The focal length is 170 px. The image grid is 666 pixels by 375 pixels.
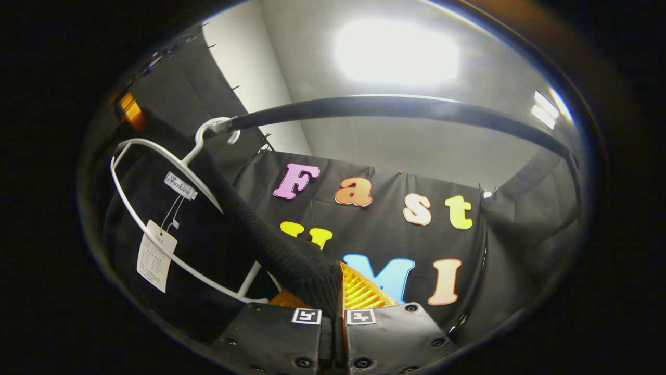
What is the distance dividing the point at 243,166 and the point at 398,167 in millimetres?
2435

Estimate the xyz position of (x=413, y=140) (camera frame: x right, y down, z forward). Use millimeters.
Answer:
(1188, -848, 2172)

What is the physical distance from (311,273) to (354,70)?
2.160 m

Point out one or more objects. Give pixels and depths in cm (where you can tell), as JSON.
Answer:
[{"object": "rail", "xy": [395, 107], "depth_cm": 9.0}, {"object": "garment", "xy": [208, 245]}, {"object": "white hanger", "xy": [131, 210]}]

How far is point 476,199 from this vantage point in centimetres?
90.6

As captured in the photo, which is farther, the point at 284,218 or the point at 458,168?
the point at 458,168

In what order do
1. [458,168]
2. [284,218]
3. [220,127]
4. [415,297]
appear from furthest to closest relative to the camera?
1. [458,168]
2. [284,218]
3. [415,297]
4. [220,127]

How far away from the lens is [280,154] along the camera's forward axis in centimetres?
139.9

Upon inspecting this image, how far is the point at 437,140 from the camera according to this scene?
1961mm

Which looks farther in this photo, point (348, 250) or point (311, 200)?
point (311, 200)

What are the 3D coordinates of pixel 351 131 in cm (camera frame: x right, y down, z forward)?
(28.9, -109.3, 252.4)

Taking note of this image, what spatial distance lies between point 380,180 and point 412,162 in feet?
5.813

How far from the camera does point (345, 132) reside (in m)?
2.593

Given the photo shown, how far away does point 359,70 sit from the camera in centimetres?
142.2

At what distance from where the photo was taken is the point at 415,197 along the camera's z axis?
0.983m

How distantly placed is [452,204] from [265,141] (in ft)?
5.619

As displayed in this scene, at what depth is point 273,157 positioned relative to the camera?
54.14 inches

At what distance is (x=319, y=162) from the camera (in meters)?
1.303
